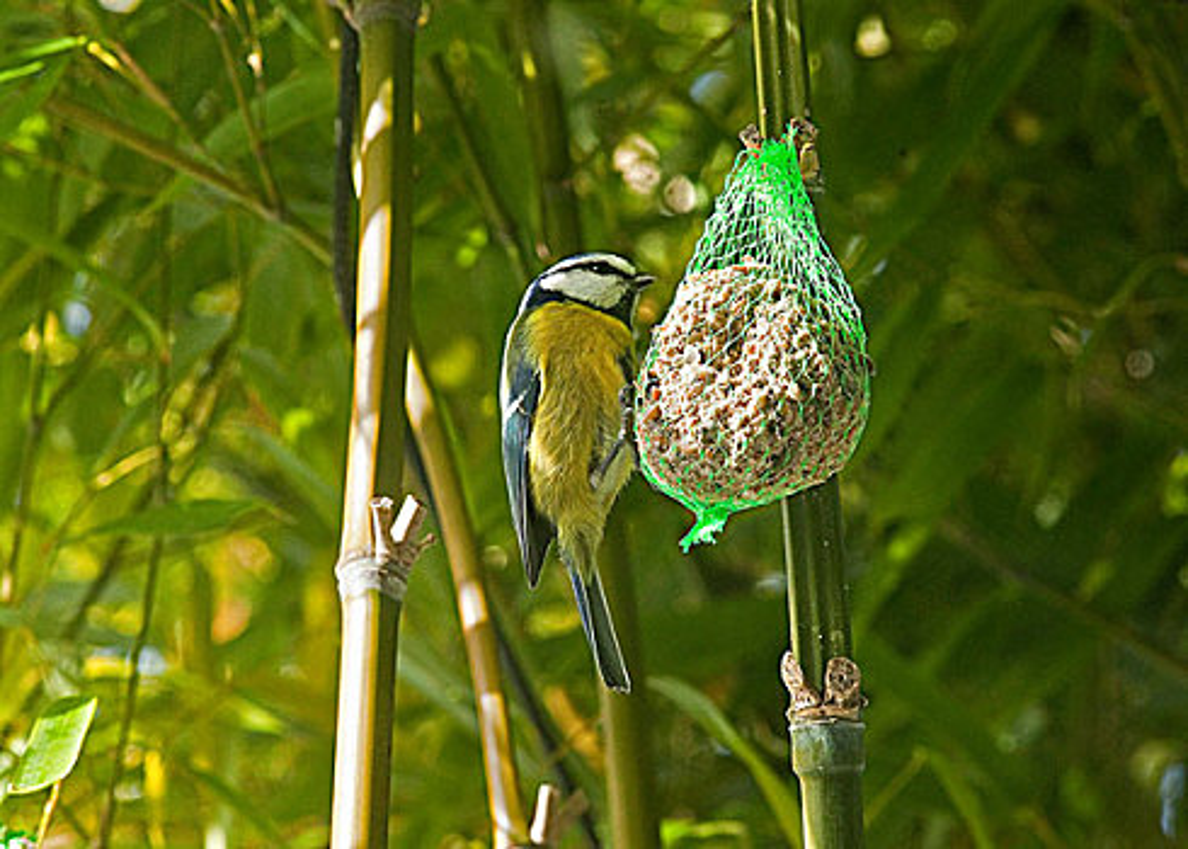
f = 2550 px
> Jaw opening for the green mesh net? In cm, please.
5.5cm
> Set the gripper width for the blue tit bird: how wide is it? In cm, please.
3.5cm
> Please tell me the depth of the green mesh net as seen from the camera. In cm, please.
63.7cm
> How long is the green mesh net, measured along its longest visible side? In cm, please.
10.5cm
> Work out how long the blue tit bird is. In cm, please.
12.3cm
